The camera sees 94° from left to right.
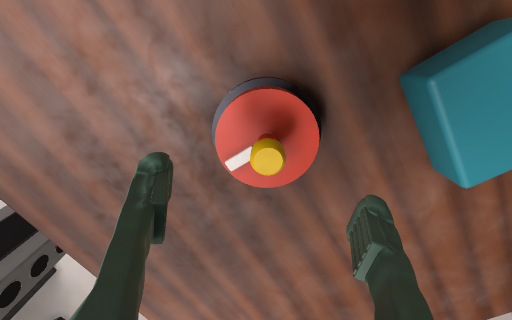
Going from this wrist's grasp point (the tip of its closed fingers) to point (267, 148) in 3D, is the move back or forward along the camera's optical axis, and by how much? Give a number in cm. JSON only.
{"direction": "forward", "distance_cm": 4.1}

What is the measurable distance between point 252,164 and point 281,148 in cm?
2.5

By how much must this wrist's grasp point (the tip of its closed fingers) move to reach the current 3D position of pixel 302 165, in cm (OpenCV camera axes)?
(4.0, -1.5, 9.4)

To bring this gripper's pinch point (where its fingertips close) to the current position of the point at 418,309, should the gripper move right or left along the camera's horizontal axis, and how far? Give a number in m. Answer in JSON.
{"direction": "right", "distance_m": 0.046}

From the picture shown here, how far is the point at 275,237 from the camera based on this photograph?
314 millimetres

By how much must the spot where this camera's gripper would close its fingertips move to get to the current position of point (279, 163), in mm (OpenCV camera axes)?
(13, -17, 46)

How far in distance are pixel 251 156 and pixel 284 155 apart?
2.5cm

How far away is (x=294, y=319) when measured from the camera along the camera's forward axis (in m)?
0.379

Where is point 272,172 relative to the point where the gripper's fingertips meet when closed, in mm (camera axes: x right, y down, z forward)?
(8, -10, 49)

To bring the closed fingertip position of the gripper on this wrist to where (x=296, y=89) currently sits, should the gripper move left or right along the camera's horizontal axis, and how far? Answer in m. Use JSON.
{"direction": "right", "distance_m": 0.033}

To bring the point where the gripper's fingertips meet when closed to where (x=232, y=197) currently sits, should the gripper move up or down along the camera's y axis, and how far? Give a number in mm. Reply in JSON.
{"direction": "down", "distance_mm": 26}

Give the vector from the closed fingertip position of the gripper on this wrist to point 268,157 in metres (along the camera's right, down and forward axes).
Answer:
(0.005, -0.022, 0.044)

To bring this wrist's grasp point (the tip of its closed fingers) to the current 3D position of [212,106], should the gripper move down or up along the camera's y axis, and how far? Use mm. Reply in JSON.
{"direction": "up", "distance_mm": 76}

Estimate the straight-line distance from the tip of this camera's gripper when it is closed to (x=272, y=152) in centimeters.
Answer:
5.0

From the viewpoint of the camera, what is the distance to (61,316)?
159.3cm

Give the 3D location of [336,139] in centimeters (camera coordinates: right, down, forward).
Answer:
(8.8, -2.2, 25.9)

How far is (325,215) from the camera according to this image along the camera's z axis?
0.298 metres

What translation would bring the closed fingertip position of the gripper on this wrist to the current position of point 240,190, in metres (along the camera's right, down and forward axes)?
(-0.024, 0.017, 0.152)

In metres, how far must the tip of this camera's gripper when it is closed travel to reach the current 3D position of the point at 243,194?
0.157

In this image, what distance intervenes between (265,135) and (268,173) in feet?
0.136
